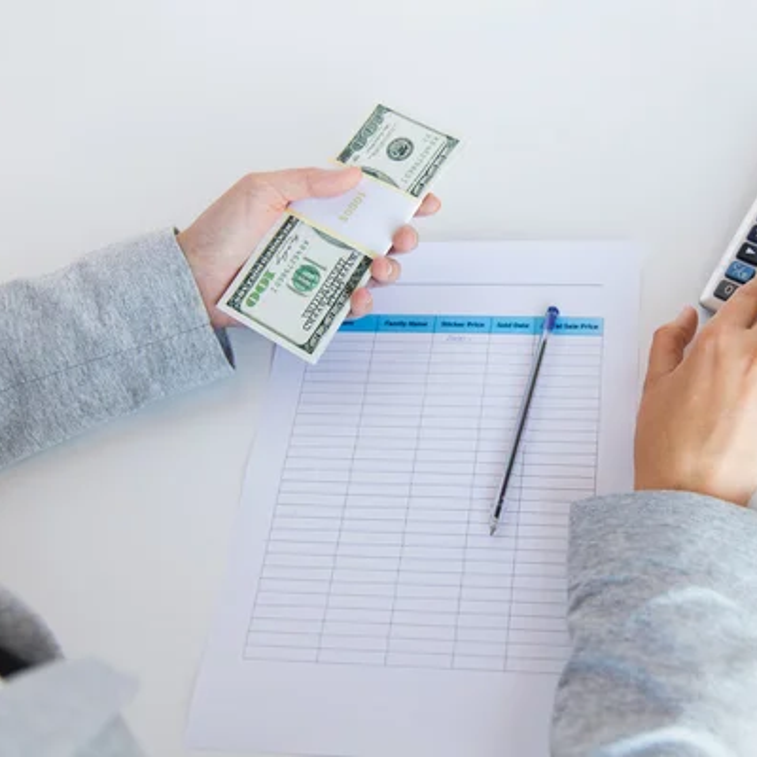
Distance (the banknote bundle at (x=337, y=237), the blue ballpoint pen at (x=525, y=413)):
15.0 centimeters.
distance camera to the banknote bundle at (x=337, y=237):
81.9 centimeters.
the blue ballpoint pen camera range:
79.7 centimeters.
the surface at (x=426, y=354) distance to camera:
82.9 centimeters.
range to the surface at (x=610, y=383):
80.7 centimeters.
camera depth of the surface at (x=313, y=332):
80.1 centimeters.
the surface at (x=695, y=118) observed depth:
89.1 centimeters.
